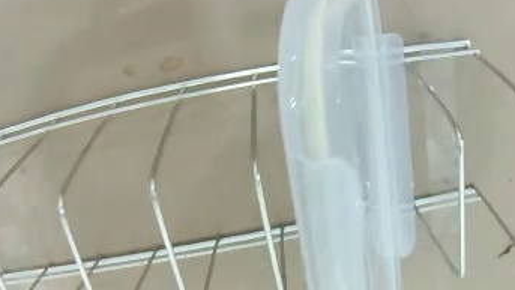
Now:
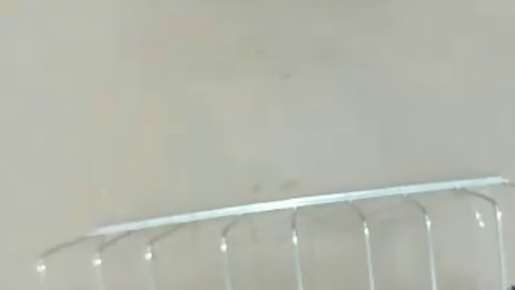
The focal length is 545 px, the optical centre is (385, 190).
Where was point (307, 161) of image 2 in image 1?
[193, 29]
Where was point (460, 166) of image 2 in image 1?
[410, 25]
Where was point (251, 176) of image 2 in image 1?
[122, 57]
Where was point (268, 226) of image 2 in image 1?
[151, 120]
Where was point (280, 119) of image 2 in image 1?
out of view
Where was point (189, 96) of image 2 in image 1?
out of view
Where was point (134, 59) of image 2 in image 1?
out of view
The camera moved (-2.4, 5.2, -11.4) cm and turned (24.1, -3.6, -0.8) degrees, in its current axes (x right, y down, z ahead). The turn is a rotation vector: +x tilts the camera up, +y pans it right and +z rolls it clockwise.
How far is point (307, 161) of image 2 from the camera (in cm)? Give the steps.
Same point in image 1: (193, 29)
Lens distortion: too large to triangulate
Estimated depth ~ 38.9 cm
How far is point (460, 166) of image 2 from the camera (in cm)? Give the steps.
Same point in image 1: (410, 25)
Lens distortion: too large to triangulate
Estimated depth ~ 39.8 cm
